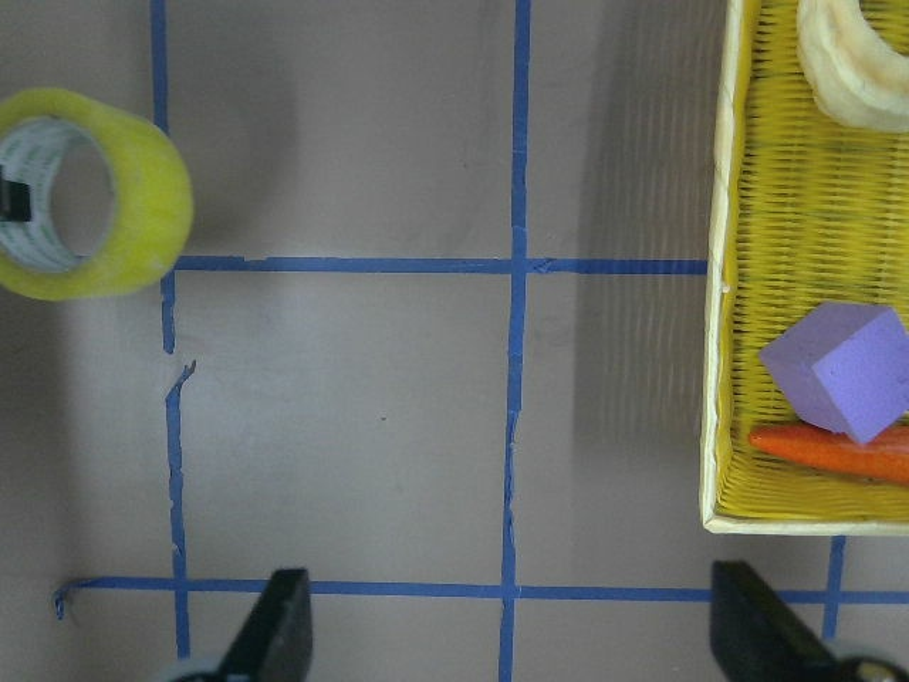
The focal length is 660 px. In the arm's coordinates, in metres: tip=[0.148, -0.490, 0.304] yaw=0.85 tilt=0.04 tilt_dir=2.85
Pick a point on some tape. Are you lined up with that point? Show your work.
Tape: pixel (46, 121)
Going straight down, the gripper lands at: (485, 395)
Offset right in the image ≈ -0.235 m
Offset up in the image ≈ 0.170 m
Image right, in the arm's axes = (cos(yaw), sin(yaw)) = (cos(0.85), sin(0.85)) = (0.660, 0.751)
Image up, in the arm's axes = (-sin(yaw), cos(yaw)) = (-0.751, 0.660)
Move = offset right * image right + offset up * image up = -0.235 * (0.660, 0.751) + 0.170 * (-0.751, 0.660) = (-0.283, -0.064) m
Goal = tip + move = (0.148, -0.490) + (-0.283, -0.064) = (-0.135, -0.554) m
Distance to move = sqrt((-0.283)^2 + (-0.064)^2) = 0.290 m
Lined up (within 0.02 m)? 0.290 >= 0.02, so no
